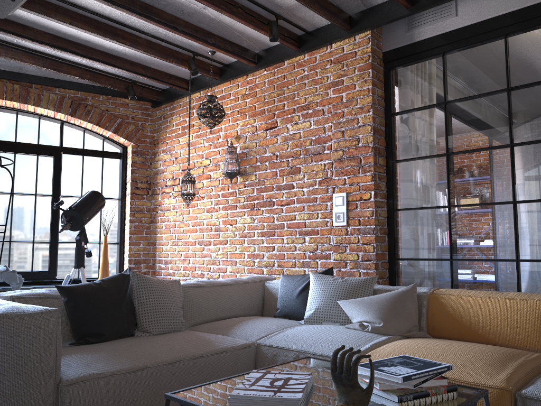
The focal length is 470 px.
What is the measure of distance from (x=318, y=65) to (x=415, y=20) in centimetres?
82

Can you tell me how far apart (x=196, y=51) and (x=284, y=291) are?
2416 millimetres

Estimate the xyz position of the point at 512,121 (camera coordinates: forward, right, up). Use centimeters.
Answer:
(307, 159, 55)

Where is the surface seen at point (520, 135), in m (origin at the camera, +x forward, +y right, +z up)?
(3.03, 1.62, 0.46)

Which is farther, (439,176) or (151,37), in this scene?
(151,37)

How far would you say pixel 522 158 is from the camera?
3.02 meters

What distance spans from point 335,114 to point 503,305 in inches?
76.3

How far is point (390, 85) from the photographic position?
12.1 feet

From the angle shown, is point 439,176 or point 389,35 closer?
point 439,176

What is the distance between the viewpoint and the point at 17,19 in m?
3.77

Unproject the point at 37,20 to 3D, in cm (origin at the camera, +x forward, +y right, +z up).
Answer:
(378, -188, 150)

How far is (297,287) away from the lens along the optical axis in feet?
10.8

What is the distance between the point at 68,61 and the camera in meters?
4.56

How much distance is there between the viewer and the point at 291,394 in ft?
4.65

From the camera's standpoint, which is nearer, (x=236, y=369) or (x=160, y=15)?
(x=236, y=369)

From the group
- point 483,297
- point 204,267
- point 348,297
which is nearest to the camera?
point 483,297

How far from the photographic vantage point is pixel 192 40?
3.88m

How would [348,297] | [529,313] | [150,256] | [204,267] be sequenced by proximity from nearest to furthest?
1. [529,313]
2. [348,297]
3. [204,267]
4. [150,256]

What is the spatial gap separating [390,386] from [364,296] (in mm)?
1570

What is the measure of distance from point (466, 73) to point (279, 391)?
2.74m

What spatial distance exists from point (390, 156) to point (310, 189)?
0.70 meters

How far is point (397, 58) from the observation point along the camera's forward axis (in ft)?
11.9

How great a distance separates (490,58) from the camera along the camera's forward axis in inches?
126
